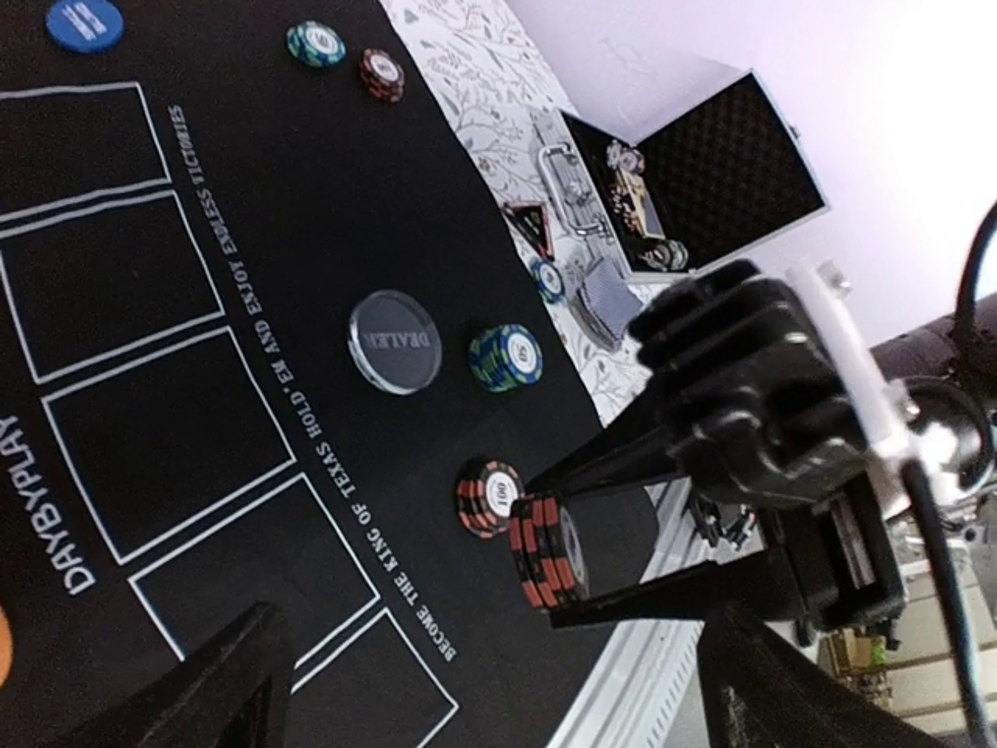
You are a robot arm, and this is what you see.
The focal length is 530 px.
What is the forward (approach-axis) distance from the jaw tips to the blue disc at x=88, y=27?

roughly 19.3 cm

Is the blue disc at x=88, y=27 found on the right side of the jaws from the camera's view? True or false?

false

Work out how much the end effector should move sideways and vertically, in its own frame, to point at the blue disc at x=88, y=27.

left 22.8 cm / up 17.6 cm

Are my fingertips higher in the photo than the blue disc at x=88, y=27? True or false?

false

